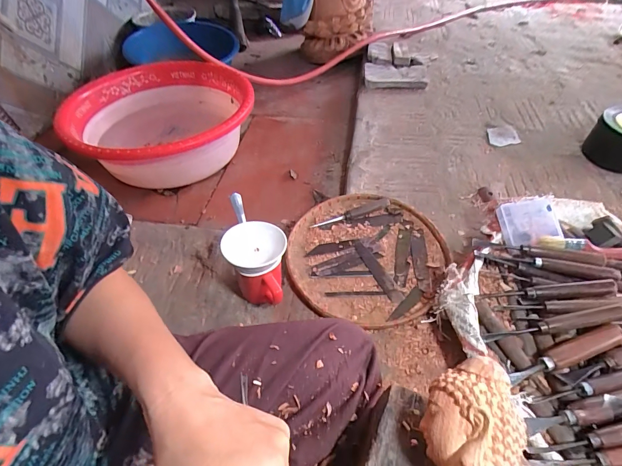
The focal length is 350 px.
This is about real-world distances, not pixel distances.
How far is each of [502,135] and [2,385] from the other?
3.266 ft

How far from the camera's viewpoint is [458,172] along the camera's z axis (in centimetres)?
79.8

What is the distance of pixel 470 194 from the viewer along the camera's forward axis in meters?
0.746

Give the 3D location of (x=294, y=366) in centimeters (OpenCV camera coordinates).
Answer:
(-1.9, 14.7, 38.1)

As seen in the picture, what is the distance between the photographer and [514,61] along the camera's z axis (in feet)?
3.526

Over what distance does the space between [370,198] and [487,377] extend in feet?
1.645

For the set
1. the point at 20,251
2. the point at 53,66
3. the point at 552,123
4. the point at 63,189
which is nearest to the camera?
the point at 20,251

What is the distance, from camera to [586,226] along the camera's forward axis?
0.588m

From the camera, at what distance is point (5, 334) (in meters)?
0.195

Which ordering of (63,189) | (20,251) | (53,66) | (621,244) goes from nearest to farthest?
(20,251) → (63,189) → (621,244) → (53,66)

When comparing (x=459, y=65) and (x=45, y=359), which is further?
(x=459, y=65)

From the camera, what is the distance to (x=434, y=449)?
268mm

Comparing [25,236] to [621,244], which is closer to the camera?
[25,236]

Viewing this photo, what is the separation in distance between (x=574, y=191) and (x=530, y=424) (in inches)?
21.90

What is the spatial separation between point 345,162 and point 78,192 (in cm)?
73.1

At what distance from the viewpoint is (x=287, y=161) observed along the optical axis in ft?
3.105

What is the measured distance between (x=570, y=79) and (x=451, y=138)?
19.75 inches

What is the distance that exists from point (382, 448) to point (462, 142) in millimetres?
768

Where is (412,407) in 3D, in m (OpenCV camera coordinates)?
(0.095, 0.163, 0.324)

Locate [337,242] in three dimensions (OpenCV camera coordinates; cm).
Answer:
(5.3, 1.8, 67.7)

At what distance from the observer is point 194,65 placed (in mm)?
1014

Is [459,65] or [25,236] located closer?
[25,236]

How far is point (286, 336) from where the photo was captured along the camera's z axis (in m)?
0.416
